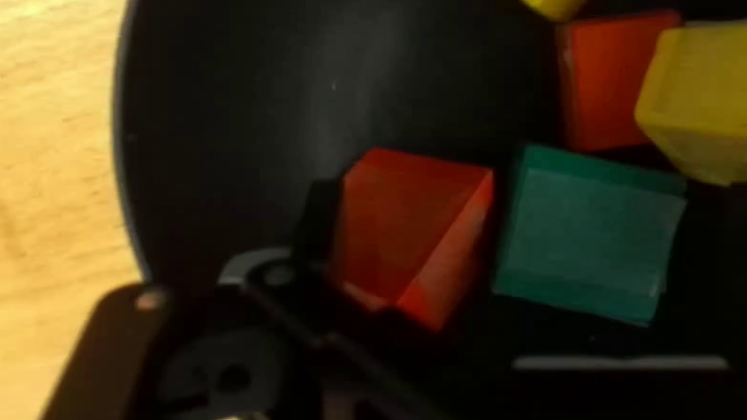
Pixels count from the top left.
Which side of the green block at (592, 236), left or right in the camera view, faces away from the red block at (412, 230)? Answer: right
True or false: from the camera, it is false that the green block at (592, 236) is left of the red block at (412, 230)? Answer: true
